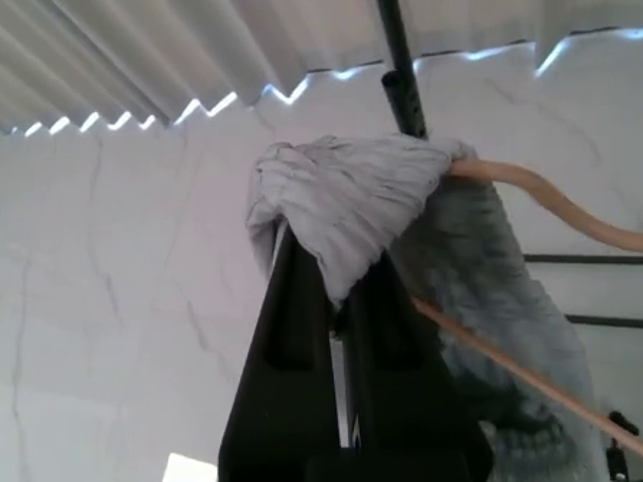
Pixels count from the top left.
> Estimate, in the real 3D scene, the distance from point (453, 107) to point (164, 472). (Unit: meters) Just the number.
1.315
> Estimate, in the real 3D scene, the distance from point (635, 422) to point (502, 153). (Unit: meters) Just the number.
0.693
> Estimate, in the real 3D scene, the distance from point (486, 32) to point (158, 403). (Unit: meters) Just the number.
1.444
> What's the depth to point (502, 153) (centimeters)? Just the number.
129.5
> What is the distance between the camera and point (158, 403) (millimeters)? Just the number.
1321
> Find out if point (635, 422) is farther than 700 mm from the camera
yes
